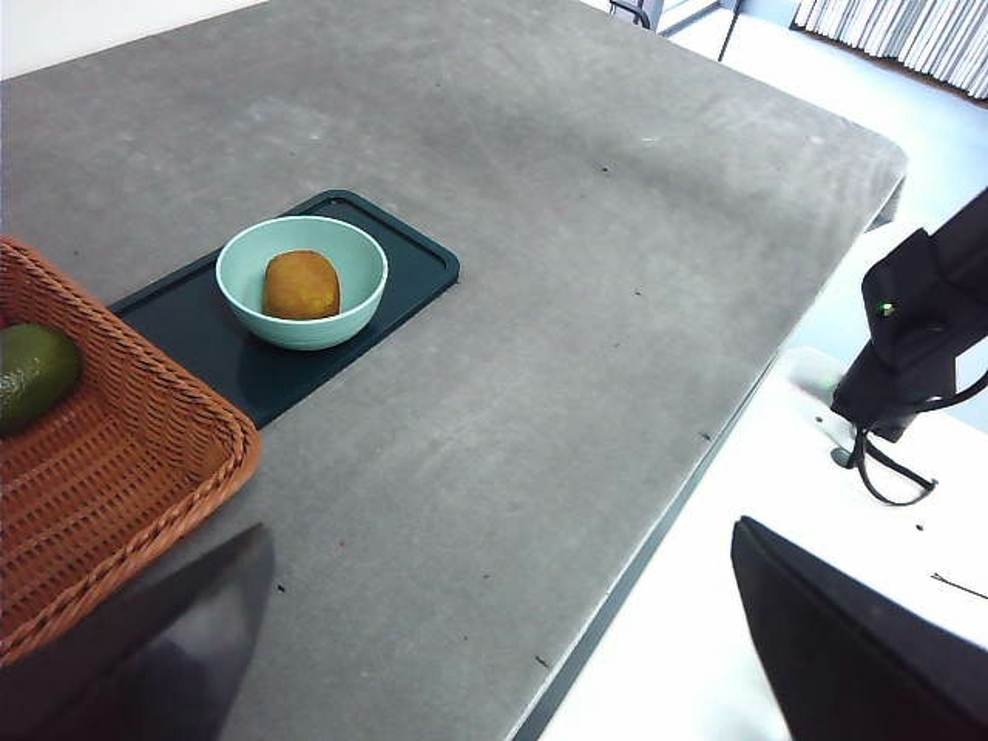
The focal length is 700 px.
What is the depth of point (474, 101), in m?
0.83
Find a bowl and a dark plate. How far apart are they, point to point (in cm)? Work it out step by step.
Bowl: pixel (247, 278), depth ≈ 53.7 cm
Dark plate: pixel (405, 258), depth ≈ 62.5 cm
Gap in the image plane ≈ 11.1 cm
Depth gap = 62.5 - 53.7 = 8.8 cm
Straight-line distance = sqrt(gap in the image plane^2 + depth gap^2) = sqrt(11.1^2 + 8.8^2) = 14.2 cm
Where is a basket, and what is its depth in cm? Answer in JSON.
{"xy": [139, 450], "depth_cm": 45.1}
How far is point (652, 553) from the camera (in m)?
0.47
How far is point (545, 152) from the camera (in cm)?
77.6
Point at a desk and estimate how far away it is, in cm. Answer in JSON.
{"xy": [588, 230], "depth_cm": 69.1}
